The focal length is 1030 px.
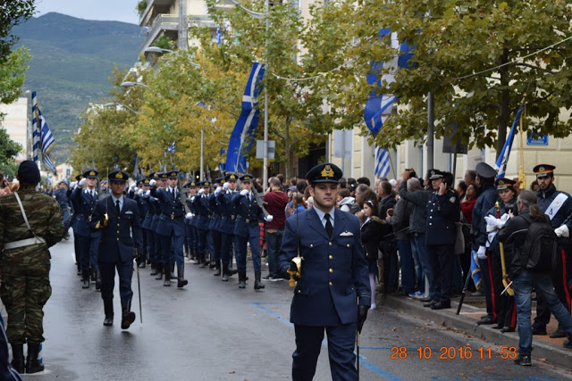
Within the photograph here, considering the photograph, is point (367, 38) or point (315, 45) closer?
point (367, 38)

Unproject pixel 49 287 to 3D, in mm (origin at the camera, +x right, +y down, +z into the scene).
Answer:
(-2283, 941, 9945)

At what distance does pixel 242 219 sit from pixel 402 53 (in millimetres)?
4768

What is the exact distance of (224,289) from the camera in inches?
724

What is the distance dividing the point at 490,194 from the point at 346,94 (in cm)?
579

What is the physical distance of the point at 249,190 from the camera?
63.4 ft

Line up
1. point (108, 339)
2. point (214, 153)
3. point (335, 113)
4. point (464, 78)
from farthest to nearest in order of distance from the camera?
point (214, 153)
point (335, 113)
point (464, 78)
point (108, 339)

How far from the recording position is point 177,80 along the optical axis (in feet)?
125

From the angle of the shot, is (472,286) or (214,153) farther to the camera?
(214,153)

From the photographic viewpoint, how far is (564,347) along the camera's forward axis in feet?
35.4

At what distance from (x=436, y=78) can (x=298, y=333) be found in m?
8.64

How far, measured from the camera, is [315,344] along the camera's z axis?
7488 millimetres

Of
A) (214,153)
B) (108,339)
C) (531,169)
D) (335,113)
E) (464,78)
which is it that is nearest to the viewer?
(108,339)

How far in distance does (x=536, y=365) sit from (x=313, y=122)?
21277 mm

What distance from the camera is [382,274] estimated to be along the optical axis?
16.5 meters

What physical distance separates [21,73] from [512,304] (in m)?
30.1

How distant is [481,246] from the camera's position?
1258cm

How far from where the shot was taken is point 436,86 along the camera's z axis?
15508mm

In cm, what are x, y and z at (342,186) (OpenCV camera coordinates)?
(109, -9, 1980)

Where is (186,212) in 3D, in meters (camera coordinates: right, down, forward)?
(-1.92, 0.43, 19.89)

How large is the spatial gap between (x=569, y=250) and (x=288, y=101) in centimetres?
1893

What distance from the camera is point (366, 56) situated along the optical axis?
53.4 ft

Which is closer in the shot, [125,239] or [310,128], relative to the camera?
[125,239]
